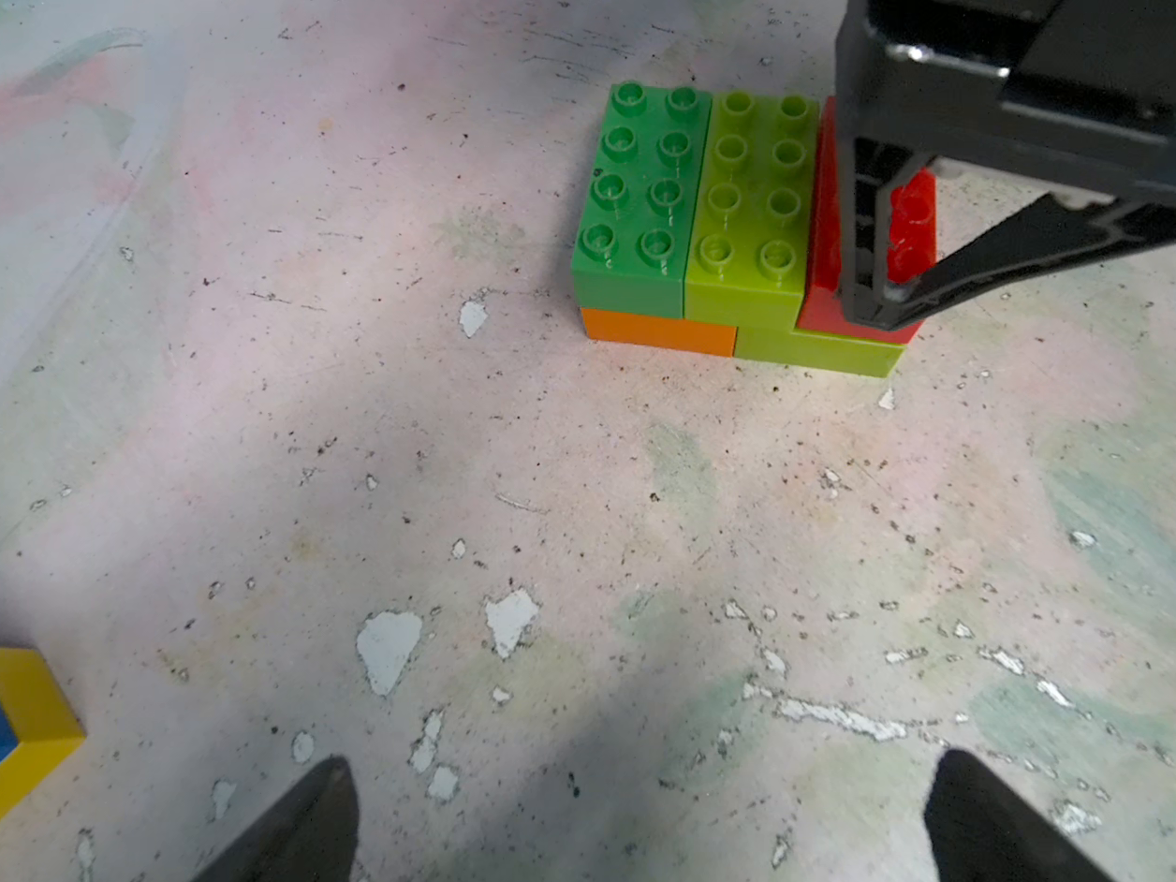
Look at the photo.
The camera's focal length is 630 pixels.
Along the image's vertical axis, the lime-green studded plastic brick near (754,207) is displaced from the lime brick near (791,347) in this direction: up.
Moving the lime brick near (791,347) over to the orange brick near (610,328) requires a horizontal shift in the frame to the left.
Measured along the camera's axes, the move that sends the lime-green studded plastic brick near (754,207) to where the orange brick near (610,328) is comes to 4.0 centimeters left, 2.8 centimeters down and 2.4 centimeters forward.
